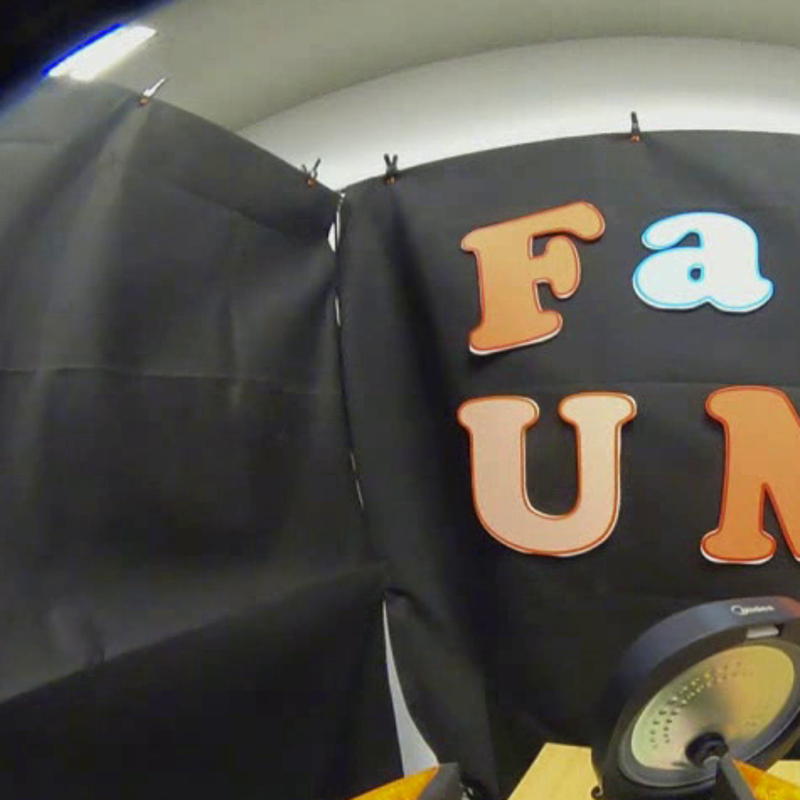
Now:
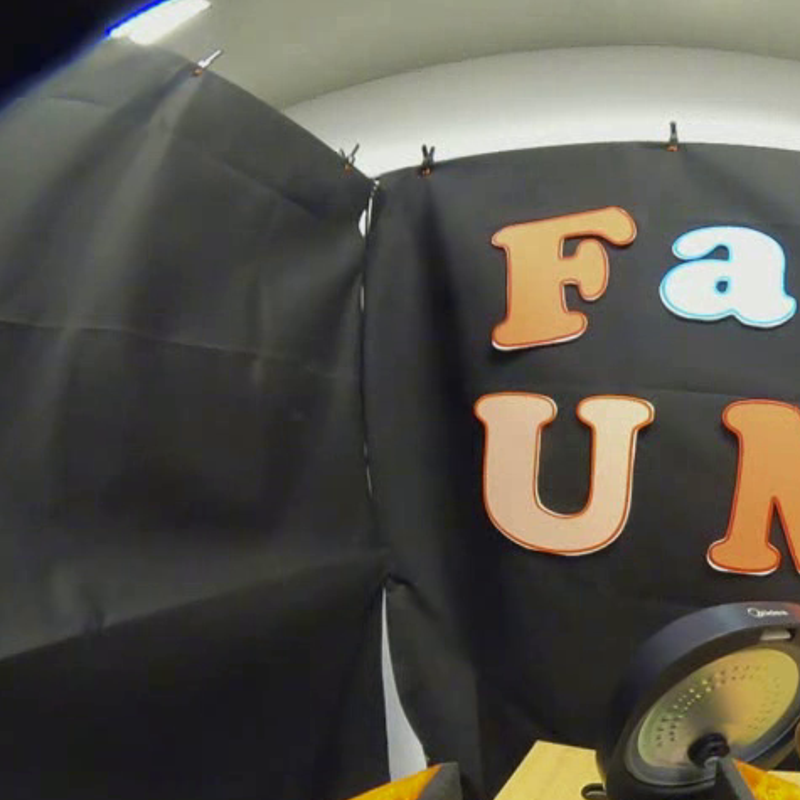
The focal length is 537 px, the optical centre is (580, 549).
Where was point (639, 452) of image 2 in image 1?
[624, 447]
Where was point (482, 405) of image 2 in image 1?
[464, 411]
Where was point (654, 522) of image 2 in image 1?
[646, 517]
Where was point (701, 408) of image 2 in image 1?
[684, 398]
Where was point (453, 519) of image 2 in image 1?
[447, 527]
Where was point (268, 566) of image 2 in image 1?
[264, 587]
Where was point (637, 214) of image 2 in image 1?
[604, 207]
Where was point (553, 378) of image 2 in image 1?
[532, 378]
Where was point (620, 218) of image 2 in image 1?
[588, 212]
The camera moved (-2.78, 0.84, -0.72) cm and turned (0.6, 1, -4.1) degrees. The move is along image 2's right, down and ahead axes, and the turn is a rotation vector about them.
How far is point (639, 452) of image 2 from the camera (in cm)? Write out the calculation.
In image 1: (624, 447)
Lens distortion: too large to triangulate
Depth ≈ 87.0 cm
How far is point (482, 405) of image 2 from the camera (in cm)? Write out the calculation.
In image 1: (464, 411)
Lens distortion: too large to triangulate
Depth ≈ 93.8 cm
